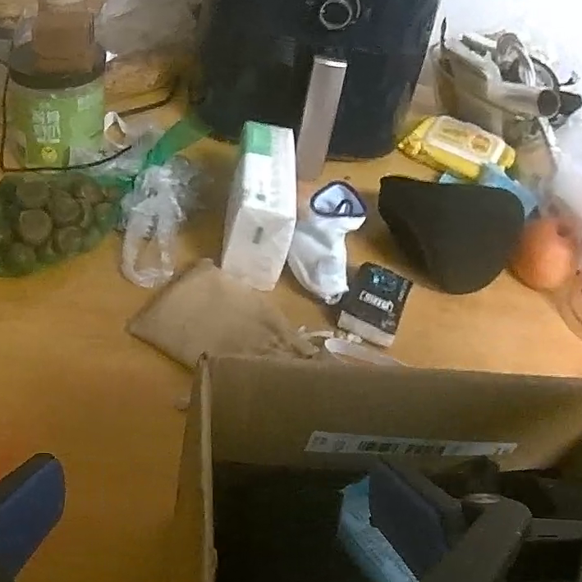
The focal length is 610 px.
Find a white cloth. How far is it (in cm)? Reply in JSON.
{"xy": [326, 255], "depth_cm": 49.7}
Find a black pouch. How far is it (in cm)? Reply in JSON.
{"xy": [453, 231], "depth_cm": 51.6}
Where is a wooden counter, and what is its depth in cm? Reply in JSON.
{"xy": [26, 370], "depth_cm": 44.8}
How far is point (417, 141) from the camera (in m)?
0.697
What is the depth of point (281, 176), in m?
0.496
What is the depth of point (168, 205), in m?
0.554
